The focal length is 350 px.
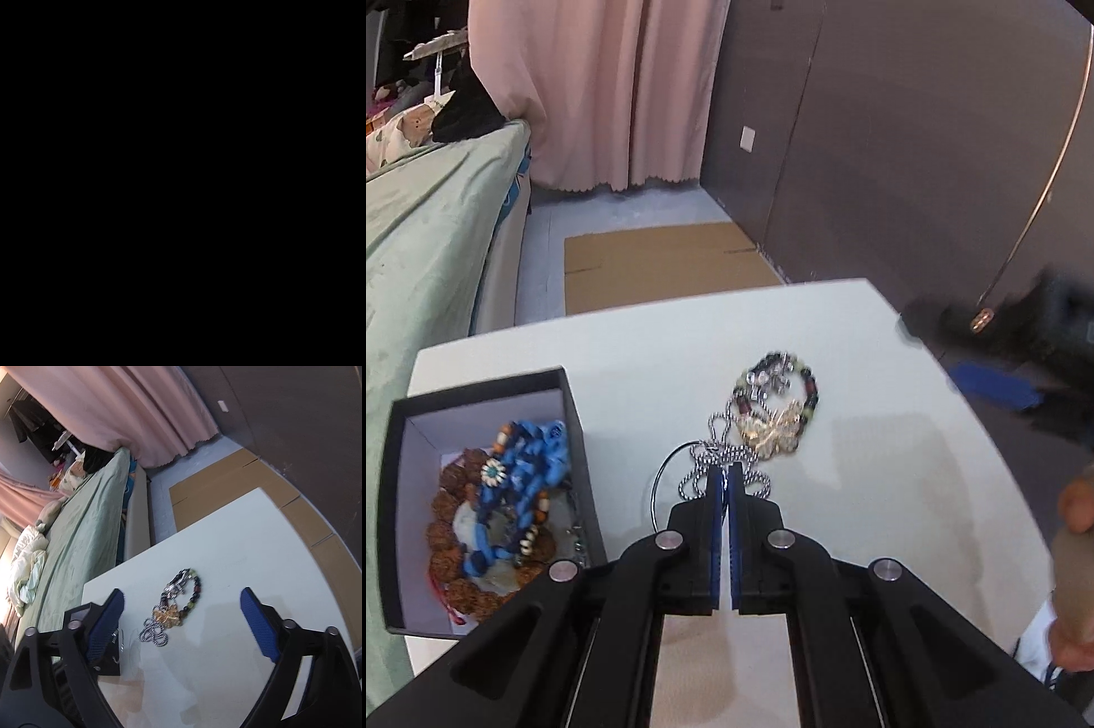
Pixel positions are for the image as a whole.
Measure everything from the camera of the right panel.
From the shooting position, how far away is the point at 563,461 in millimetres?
130

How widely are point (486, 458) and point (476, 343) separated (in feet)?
0.388

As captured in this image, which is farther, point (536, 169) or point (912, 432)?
point (536, 169)

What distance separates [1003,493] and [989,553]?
0.057 meters

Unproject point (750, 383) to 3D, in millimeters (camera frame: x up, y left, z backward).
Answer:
(-13, -14, -230)

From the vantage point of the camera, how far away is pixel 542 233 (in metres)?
1.145

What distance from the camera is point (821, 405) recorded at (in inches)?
9.17

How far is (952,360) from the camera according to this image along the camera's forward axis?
61.2 cm

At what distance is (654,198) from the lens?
4.715 ft

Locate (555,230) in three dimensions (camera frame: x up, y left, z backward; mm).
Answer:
(539, 688, -1167)

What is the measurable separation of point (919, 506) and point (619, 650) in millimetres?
213

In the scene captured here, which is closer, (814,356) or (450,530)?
(450,530)

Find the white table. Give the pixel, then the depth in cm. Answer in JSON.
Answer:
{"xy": [863, 448], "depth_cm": 21.5}

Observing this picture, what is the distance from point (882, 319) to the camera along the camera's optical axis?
1.017 ft

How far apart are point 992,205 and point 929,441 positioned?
51.4cm

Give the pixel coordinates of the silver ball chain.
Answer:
[721,448]

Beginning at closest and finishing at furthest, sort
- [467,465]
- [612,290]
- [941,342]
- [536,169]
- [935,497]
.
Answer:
1. [941,342]
2. [467,465]
3. [935,497]
4. [612,290]
5. [536,169]

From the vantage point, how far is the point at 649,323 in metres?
0.259

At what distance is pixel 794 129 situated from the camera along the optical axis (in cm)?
86.3
